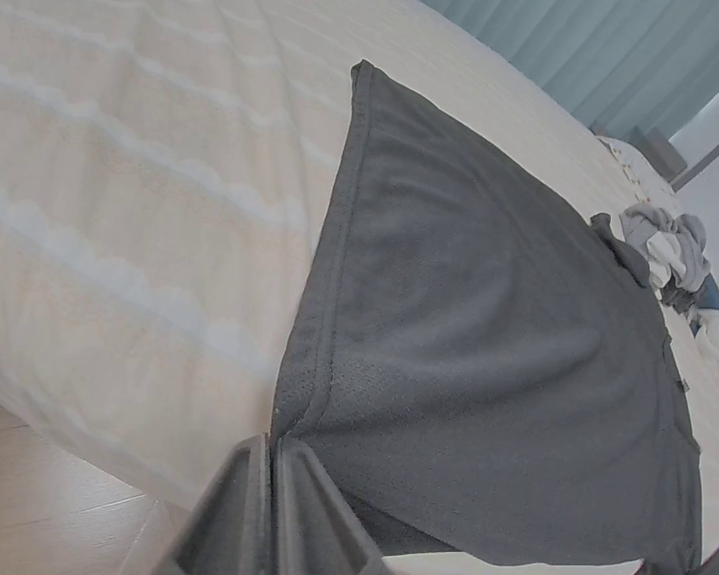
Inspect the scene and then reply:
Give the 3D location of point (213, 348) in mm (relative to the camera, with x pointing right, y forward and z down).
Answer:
(-60, 133, 26)

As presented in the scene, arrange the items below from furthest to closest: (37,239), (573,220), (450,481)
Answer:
(573,220) > (450,481) > (37,239)

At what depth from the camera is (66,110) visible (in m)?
0.13

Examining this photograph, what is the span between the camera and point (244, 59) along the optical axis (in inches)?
9.59

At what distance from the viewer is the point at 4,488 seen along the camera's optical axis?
265mm

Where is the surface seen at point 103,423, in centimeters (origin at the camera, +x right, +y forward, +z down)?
(-10.2, 11.1, 5.9)

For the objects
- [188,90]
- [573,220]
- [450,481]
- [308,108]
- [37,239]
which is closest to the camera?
[37,239]

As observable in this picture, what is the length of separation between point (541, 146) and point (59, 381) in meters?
0.74

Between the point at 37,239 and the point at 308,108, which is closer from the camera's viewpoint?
the point at 37,239

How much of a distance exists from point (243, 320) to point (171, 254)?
45 mm

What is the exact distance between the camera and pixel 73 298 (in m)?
0.11

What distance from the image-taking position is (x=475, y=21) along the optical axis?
128.9cm

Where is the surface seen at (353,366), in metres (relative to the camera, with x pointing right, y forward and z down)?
(-0.002, 0.151, 0.034)

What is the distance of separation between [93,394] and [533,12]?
6.187 feet

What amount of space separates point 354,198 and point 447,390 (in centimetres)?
12.5

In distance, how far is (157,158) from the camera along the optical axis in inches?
6.14

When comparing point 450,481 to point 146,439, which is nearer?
point 146,439

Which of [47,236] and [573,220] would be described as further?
[573,220]

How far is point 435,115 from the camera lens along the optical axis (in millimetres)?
356

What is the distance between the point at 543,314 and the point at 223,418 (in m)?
0.26

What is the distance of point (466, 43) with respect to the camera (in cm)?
86.7

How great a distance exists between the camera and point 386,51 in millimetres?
437

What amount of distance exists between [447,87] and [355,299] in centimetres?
44.7
